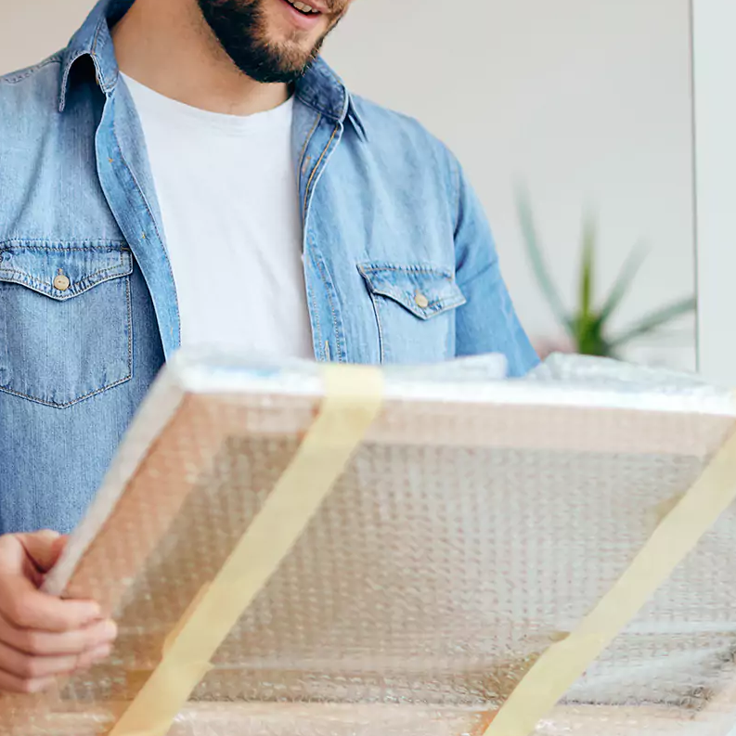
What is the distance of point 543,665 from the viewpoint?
0.67 metres

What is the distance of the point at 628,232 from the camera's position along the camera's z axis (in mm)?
2433

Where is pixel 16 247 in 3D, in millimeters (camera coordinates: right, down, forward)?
(-281, -97, 1018)

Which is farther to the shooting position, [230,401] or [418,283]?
[418,283]

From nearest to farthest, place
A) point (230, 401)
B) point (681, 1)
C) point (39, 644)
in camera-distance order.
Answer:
point (230, 401) → point (39, 644) → point (681, 1)

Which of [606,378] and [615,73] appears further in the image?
[615,73]

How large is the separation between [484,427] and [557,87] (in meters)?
2.02

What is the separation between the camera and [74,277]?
1040mm

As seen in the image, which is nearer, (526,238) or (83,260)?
(83,260)

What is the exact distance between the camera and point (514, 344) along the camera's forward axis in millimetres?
1288

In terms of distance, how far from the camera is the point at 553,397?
0.53 m

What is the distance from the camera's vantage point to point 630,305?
2.44 metres

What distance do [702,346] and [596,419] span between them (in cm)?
87

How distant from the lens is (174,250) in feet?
3.59

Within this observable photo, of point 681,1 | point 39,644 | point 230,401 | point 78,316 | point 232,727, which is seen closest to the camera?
point 230,401

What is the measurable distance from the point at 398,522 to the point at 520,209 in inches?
75.6

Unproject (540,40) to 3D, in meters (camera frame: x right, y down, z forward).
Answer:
(0.34, -0.64, 2.44)

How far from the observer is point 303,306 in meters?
1.11

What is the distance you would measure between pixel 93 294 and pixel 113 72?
0.71 ft

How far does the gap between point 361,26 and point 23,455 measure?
1629mm

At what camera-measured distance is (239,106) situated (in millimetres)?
1174

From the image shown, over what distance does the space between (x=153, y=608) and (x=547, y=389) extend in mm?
214

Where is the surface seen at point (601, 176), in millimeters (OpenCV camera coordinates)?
(453, -370, 2433)
